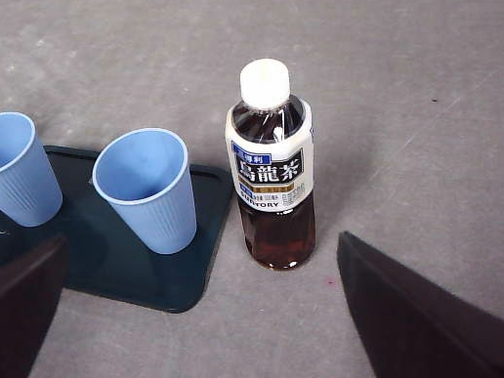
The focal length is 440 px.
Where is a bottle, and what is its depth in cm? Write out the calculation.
Location: (269, 133)
Edges: (230, 165), (312, 163)
Size in the image = √((312 − 230)² + (165 − 163)²) = 82 px
True size ≈ 5.7 cm
Depth = focal length × true size / size in the image = 440 × 5.7 / 82 = 30.6 cm
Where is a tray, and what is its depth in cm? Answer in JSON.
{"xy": [110, 263], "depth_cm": 43.0}
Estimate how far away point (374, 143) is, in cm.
47.8
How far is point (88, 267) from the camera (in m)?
0.43
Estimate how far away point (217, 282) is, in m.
0.40
